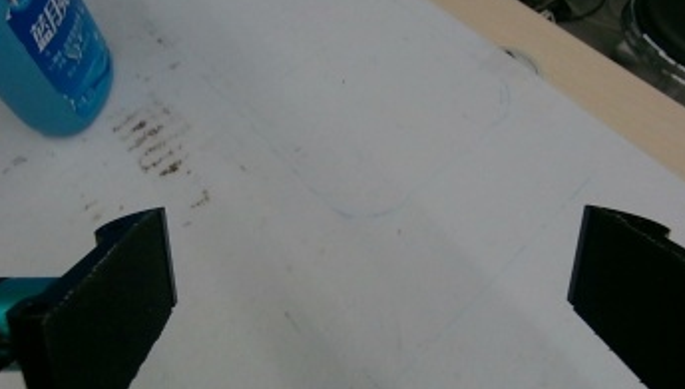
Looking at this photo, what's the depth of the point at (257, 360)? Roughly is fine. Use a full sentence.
The distance between the lens and the point at (257, 360) is 9 in.

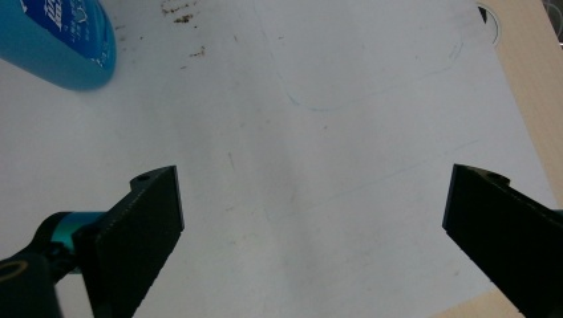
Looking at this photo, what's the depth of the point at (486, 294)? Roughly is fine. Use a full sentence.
The distance between the lens and the point at (486, 294) is 10 in.

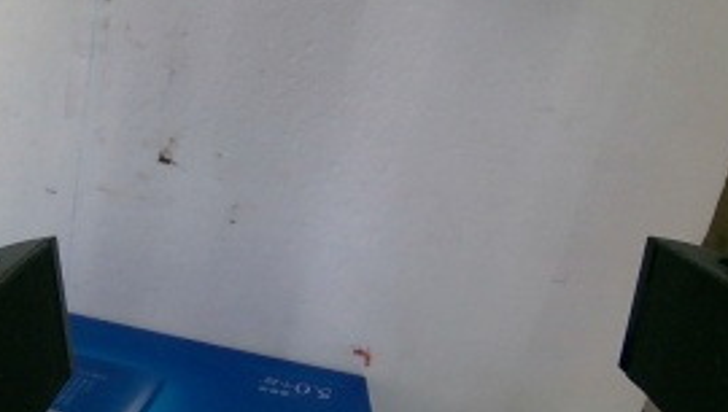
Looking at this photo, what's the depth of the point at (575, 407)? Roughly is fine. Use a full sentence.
The distance between the lens and the point at (575, 407) is 12 in.

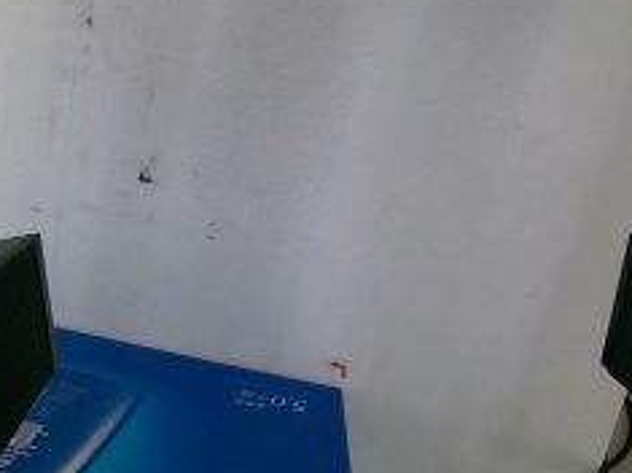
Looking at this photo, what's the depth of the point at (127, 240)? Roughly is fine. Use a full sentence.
The distance between the lens and the point at (127, 240) is 11 in.

